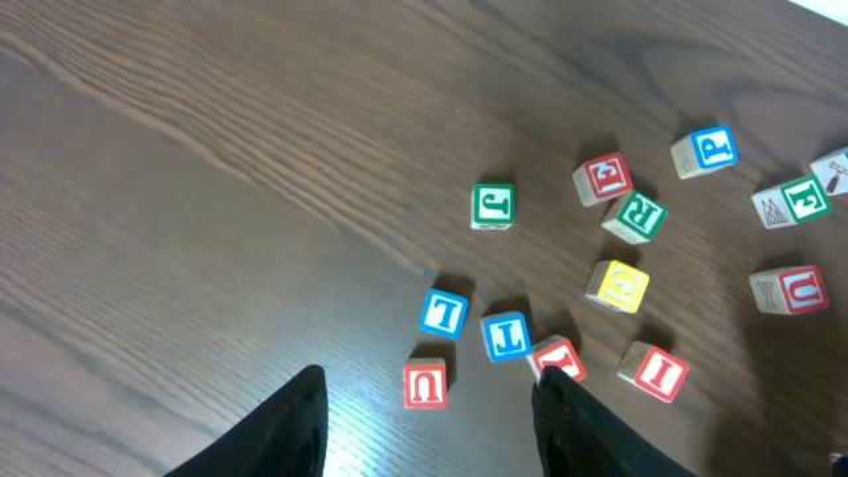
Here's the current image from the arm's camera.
the yellow block at column 619, row 284 offset from the fingertips along pointing direction	0.195 m.
the yellow block at column 619, row 284 lateral offset from the fingertips	Right: 0.140 m.
